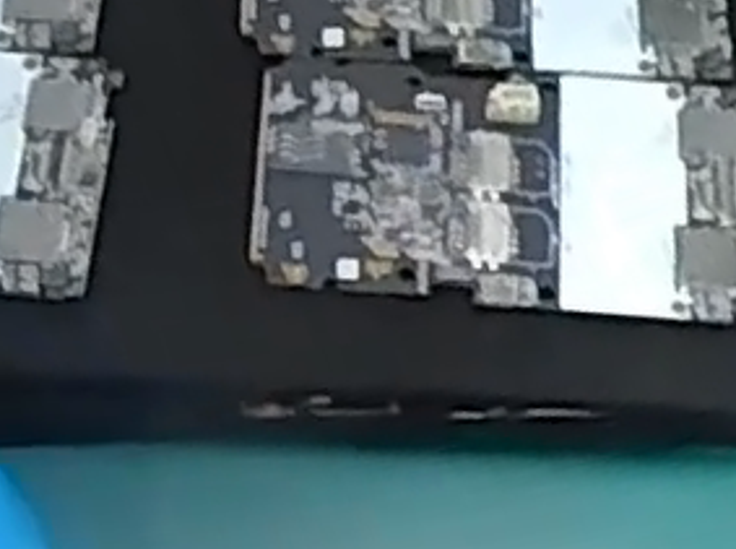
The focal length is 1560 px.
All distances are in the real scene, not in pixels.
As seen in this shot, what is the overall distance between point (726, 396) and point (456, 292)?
0.074 meters

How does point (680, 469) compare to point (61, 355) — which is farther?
point (680, 469)

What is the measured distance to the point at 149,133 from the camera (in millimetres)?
403

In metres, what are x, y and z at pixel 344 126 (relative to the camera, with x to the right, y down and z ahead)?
(-0.006, -0.039, 0.409)

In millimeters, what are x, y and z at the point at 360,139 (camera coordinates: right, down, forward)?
(-2, -35, 407)

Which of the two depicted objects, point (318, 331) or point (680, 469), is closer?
point (318, 331)

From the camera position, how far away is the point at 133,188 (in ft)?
1.313

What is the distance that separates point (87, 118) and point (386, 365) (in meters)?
0.100

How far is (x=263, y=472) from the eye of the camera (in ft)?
1.395

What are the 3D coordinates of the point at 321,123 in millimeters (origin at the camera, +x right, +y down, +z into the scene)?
(-12, -39, 408)

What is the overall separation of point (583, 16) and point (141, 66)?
0.121 m

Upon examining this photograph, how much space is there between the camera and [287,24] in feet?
1.366

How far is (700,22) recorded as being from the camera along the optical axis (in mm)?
432

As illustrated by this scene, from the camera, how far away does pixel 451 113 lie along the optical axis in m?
0.413

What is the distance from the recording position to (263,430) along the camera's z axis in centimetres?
42.5

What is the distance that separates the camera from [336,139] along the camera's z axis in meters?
0.407

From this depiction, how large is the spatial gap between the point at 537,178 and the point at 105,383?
0.123m

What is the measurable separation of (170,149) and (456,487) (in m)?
0.121

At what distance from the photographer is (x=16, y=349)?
0.384m

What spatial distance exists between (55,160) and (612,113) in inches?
5.79
